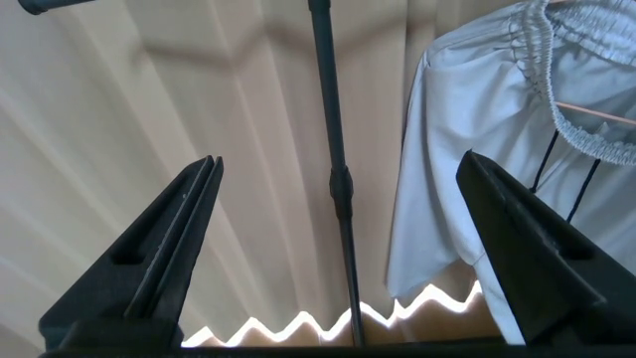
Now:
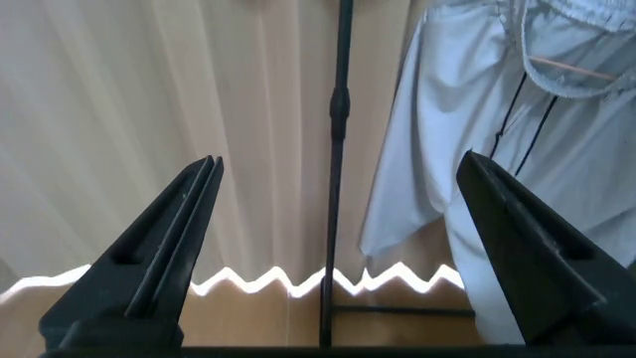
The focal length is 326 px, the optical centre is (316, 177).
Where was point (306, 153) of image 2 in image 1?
[314, 211]
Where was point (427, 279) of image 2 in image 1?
[463, 300]
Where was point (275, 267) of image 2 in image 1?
[301, 311]
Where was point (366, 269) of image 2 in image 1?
[396, 301]
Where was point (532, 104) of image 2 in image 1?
[569, 160]
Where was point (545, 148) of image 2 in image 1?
[591, 205]
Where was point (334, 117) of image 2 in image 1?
[336, 200]
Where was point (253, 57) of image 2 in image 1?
[238, 131]
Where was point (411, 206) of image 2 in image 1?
[437, 245]
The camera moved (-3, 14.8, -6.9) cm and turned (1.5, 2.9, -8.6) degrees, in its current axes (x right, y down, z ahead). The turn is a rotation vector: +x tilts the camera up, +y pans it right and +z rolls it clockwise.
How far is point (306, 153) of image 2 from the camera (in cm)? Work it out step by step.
In image 1: (314, 211)
Lens distortion: small
Without the rotation = (314, 211) rotated by (-1.5, -2.9, 8.6) degrees = (292, 218)
Parallax in y = 218 - 153 = 65 px
Pixels from centre = 218 - 177 = 41 px
Depth = (focal length * move down - pixels from centre * move ahead) / parallax = (326 * 14.8 - 41 * (-6.9)) / 65 = (4824.8 - (-282.9)) / 65 = 5107.7 / 65 = 78.6 cm
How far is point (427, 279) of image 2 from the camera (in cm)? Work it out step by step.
In image 1: (463, 300)
Lens distortion: small
Without the rotation = (463, 300) rotated by (-1.5, -2.9, 8.6) degrees = (425, 327)
Parallax in y = 327 - 279 = 48 px
Pixels from centre = 327 - 177 = 150 px
Depth = (focal length * move down - pixels from centre * move ahead) / parallax = (326 * 14.8 - 150 * (-6.9)) / 48 = (4824.8 - (-1035)) / 48 = 5859.8 / 48 = 122.1 cm
